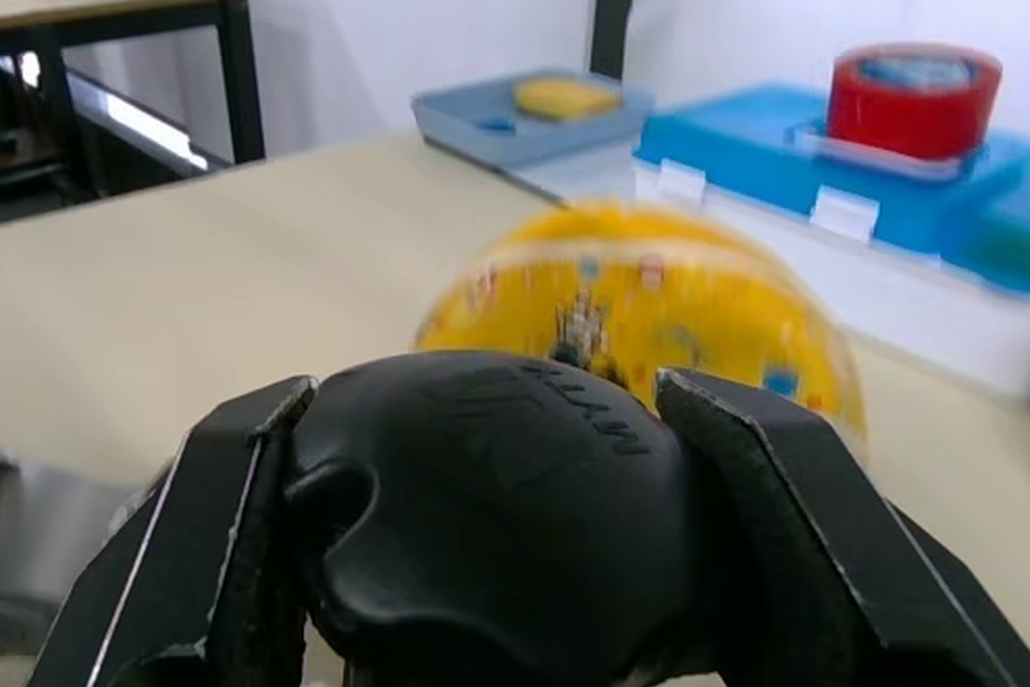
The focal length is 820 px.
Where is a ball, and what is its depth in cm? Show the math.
Location: (660, 304)
Edges: (481, 262), (851, 358)
Apparent size = √((851 - 481)² + (358 - 262)²) = 382 px
Real size ≈ 12.5 cm
Distance from the camera = focal length · real size / apparent size = 820 · 12.5 / 382 = 26.8 cm
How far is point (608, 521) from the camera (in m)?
0.068
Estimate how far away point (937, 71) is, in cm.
51.1
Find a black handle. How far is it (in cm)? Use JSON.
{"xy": [492, 513], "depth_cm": 6.7}
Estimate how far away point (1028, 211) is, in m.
0.428
